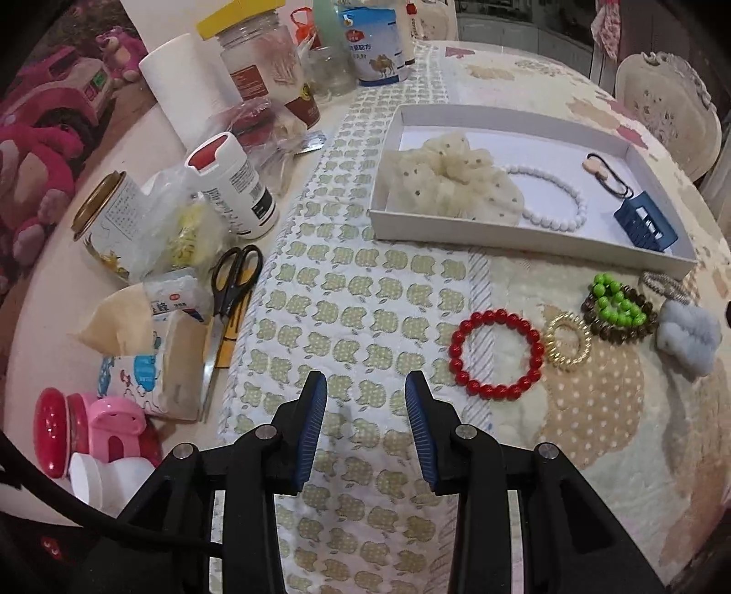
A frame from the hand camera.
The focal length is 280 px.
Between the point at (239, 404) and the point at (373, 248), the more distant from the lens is the point at (373, 248).
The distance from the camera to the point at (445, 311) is 19.3cm.
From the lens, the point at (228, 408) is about 19.0cm away.
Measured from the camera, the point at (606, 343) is 15.2cm away.
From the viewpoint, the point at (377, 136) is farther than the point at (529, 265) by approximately 11.8cm.
